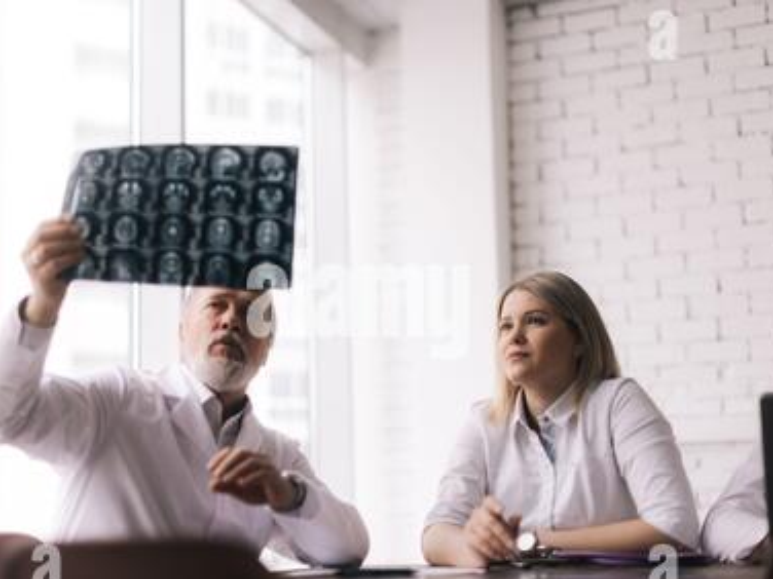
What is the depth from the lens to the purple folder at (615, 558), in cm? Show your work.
Edge pixels: (519, 558), (712, 559)
Real size across the line of sight: about 36.5 cm
Size in the image = sqrt((712 - 519)^2 + (559 - 558)^2) = 193 px
Focal length: about 1160 px
Depth = focal length * real size / size in the image = 1160 * 36.5 / 193 = 219.4 cm
